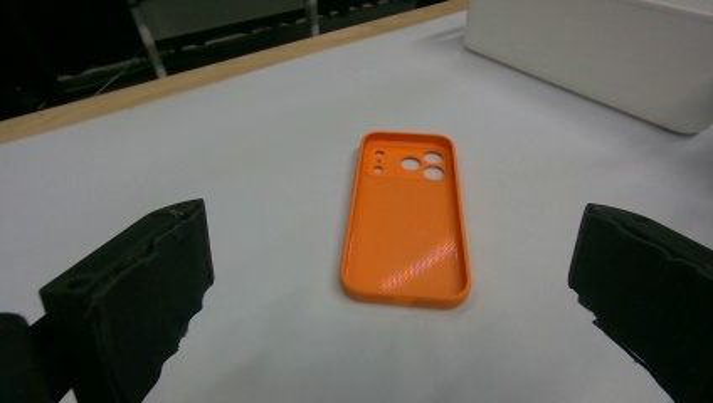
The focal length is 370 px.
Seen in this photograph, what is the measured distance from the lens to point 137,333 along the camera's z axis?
64 millimetres

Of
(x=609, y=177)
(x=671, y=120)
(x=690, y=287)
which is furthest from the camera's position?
(x=671, y=120)

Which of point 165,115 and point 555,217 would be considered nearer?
point 555,217

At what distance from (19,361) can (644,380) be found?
0.236 m

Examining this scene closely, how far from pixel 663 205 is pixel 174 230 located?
0.320m

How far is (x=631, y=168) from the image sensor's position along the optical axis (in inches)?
11.44

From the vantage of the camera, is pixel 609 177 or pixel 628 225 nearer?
pixel 628 225

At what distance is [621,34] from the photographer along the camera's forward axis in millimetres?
317

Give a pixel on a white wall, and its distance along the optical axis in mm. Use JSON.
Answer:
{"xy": [589, 51], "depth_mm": 343}

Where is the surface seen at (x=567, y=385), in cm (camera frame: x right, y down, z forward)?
(10.2, 8.9, 17.6)

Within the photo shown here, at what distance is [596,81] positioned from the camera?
0.351 metres

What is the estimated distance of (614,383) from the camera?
0.176 m

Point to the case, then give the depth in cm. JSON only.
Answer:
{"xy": [407, 222], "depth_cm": 24.8}

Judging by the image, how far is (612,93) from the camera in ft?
1.129

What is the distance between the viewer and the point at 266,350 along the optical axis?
0.189 m

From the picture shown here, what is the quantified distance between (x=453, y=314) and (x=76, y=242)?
0.246 metres

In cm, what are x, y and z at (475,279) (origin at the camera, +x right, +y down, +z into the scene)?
(7.1, 4.7, 21.9)

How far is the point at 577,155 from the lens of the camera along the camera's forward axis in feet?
0.994

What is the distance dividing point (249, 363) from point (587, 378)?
0.168 m
